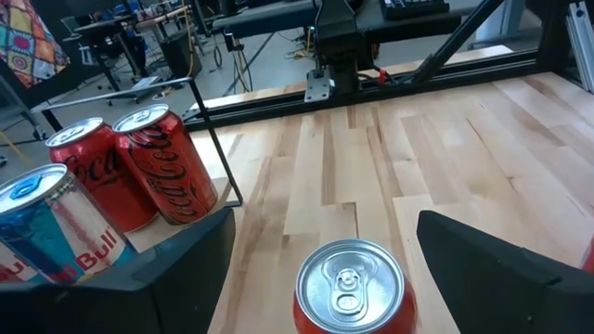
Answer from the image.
- camera-to-blue-topped can at pixel <58, 233> distance: 19 centimetres.
- wrist cam up-down from the tool axis to the blue-topped can at pixel <58, 233>: Down: 5 centimetres.
- the blue-topped can at pixel <58, 233> L/R of the jaws: Left.
